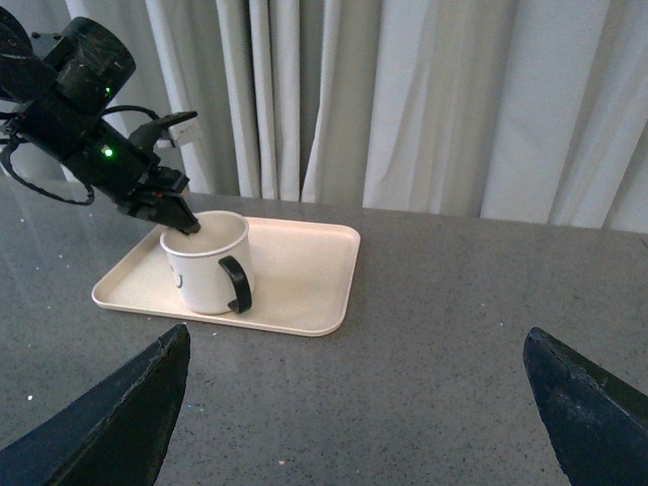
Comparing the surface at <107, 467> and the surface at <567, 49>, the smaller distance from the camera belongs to the surface at <107, 467>.
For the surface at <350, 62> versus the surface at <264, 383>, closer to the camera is the surface at <264, 383>.
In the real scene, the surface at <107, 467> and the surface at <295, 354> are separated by 0.344 meters, point to point.
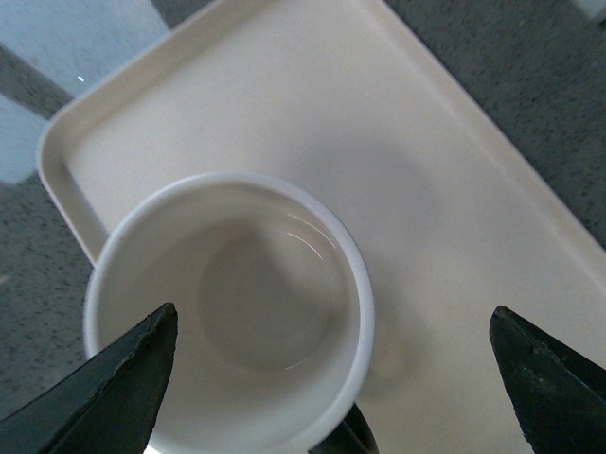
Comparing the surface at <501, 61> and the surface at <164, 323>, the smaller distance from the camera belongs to the surface at <164, 323>.
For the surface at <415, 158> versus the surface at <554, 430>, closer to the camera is the surface at <554, 430>.
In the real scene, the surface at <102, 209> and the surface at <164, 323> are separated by 0.166 meters, point to point.
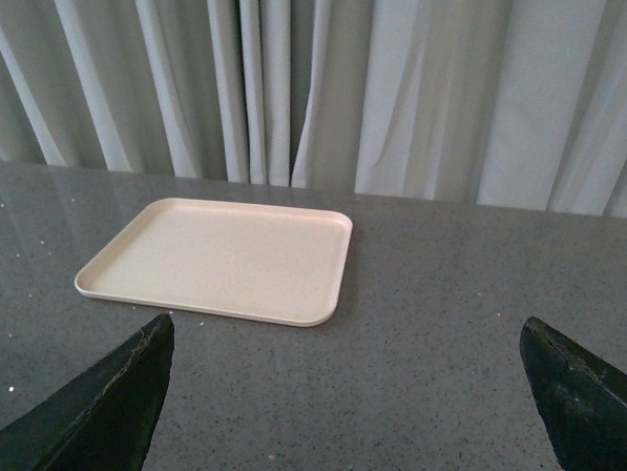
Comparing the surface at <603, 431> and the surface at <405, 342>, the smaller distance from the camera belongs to the surface at <603, 431>.
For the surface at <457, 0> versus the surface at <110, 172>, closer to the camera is the surface at <457, 0>.
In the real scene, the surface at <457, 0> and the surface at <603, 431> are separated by 0.543 meters, point to point.
